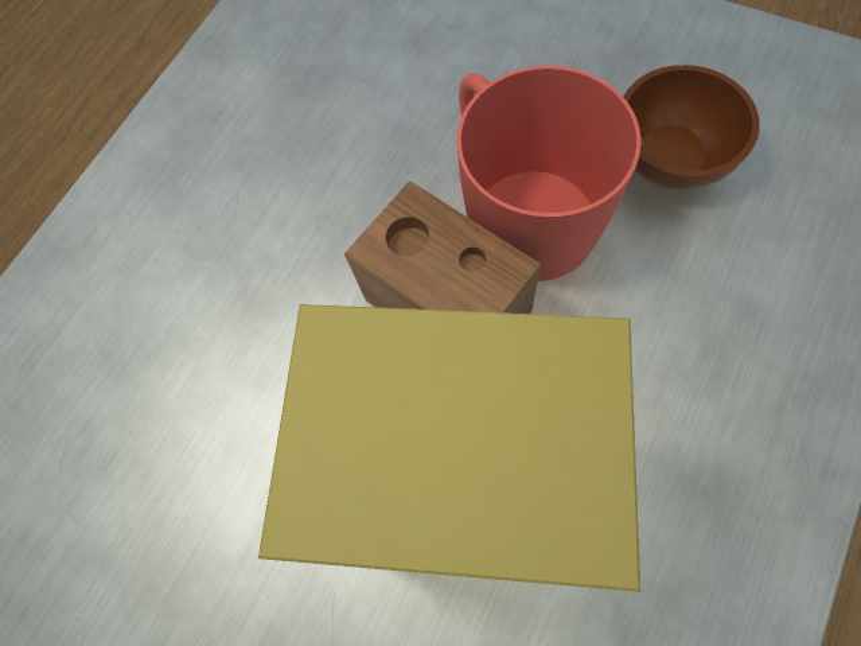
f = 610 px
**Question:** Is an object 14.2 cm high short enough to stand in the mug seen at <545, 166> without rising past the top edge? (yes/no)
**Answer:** no

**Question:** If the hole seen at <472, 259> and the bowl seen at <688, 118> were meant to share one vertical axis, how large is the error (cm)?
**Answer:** about 17.4 cm

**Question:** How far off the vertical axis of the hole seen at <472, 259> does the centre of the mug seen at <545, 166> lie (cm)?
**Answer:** about 7.2 cm

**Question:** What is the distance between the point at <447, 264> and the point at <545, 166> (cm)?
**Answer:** about 13.4 cm

